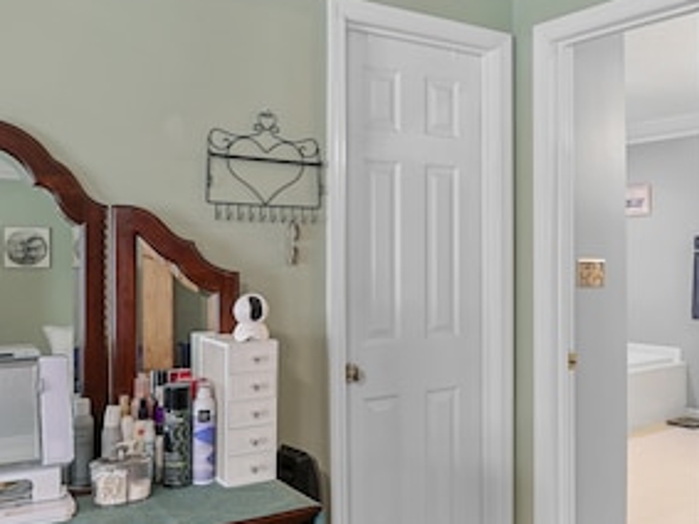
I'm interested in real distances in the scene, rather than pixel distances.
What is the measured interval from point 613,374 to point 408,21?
1.68 metres

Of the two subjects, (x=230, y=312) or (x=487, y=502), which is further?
(x=487, y=502)

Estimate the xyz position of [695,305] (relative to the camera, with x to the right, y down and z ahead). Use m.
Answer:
(3.07, 0.37, 6.96)

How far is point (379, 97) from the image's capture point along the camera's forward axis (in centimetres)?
292

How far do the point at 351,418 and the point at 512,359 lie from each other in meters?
0.69

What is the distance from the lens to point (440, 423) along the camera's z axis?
3031mm

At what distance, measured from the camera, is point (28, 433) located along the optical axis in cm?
194

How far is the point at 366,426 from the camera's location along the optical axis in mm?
2872

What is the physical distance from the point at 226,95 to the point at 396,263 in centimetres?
80

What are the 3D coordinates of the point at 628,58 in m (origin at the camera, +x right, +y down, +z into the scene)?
(1.65, -1.20, 4.80)

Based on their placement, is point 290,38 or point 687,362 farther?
point 687,362

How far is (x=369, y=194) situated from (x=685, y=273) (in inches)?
200

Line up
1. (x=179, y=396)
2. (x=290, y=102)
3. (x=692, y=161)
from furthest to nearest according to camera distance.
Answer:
(x=692, y=161) → (x=290, y=102) → (x=179, y=396)

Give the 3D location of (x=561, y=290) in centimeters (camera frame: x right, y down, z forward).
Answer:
(79, 10, 298)

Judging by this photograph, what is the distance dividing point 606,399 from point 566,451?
1.70ft

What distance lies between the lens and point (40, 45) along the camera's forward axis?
91.8 inches

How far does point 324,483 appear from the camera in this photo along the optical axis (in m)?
2.73

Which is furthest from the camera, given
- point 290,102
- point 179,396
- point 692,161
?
point 692,161

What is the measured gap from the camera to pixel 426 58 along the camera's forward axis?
9.92 ft

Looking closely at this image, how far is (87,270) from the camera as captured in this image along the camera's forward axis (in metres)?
2.31

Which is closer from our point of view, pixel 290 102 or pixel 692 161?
pixel 290 102

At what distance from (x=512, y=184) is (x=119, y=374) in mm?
1584

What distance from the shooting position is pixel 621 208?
3.47 meters
